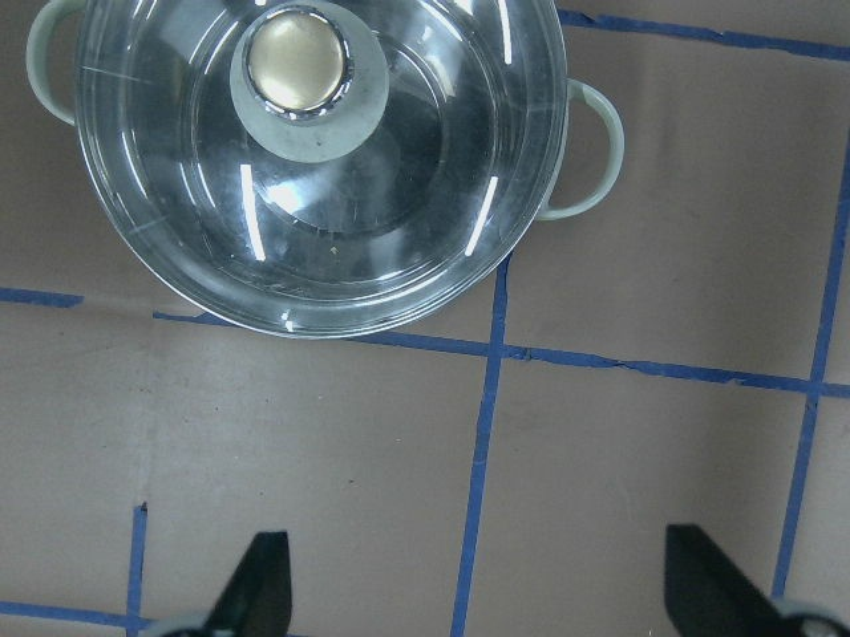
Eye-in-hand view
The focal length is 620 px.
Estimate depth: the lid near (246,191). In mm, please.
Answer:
393 mm
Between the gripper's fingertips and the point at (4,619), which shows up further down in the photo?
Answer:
the point at (4,619)
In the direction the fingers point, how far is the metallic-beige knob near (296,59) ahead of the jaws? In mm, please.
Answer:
96 mm
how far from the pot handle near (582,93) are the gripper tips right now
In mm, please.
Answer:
238 mm
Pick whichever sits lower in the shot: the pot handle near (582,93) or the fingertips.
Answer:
the fingertips
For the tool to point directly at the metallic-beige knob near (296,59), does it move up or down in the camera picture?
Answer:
up
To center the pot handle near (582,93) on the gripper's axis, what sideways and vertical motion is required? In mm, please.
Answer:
right 65 mm and up 153 mm
